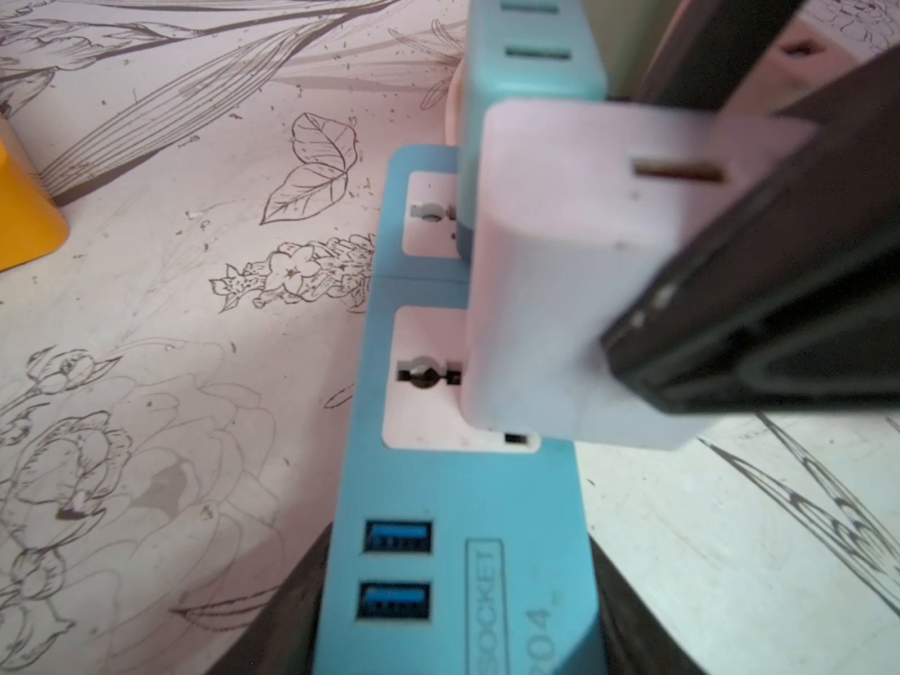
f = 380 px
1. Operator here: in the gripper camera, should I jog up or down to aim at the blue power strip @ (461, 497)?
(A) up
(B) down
A
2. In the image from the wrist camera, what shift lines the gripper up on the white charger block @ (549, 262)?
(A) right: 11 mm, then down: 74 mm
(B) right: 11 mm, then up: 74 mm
B
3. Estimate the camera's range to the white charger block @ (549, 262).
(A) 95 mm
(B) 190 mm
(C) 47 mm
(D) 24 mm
C
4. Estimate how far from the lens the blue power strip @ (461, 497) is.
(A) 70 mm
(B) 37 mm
A
